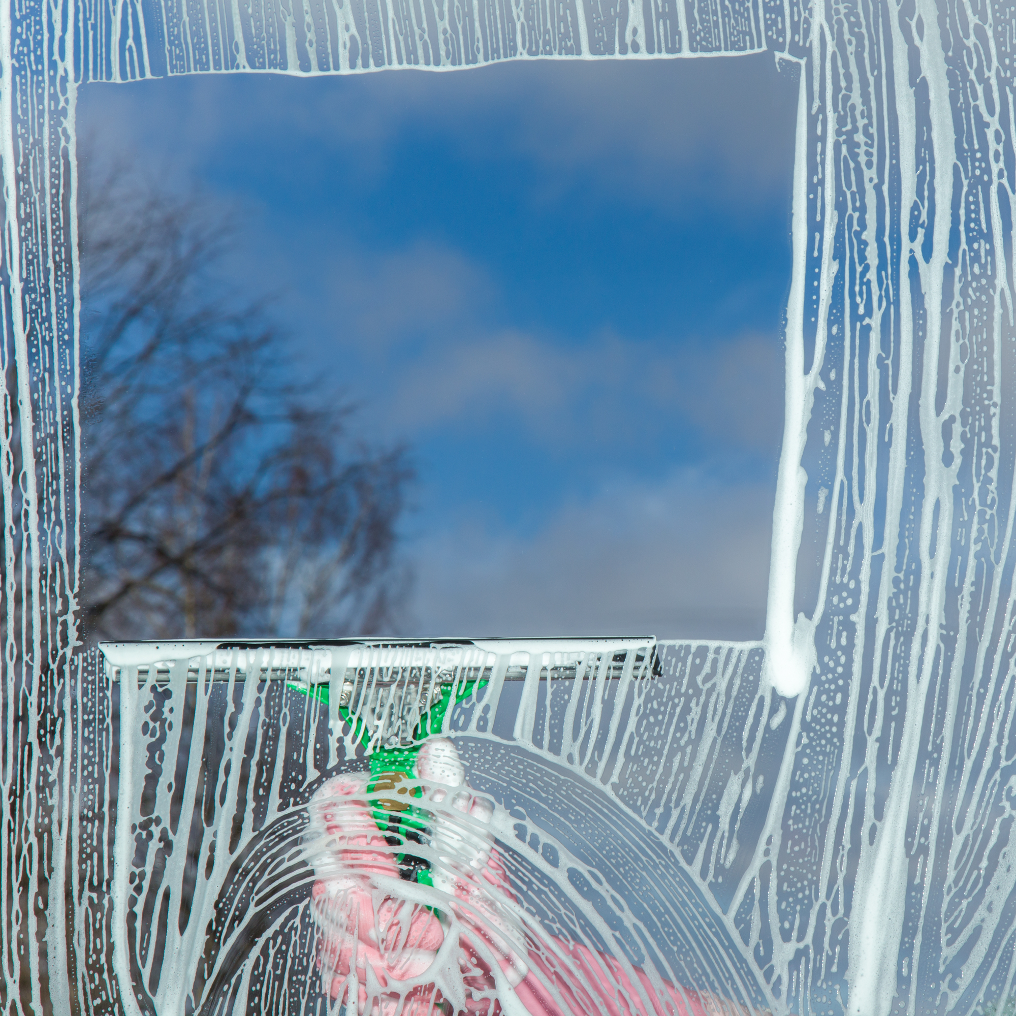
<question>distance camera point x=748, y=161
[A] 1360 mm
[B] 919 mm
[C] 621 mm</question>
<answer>[B]</answer>
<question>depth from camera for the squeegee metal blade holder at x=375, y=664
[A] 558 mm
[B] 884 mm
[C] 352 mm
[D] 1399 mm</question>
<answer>[B]</answer>
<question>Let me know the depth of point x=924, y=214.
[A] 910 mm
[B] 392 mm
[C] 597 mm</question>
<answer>[A]</answer>
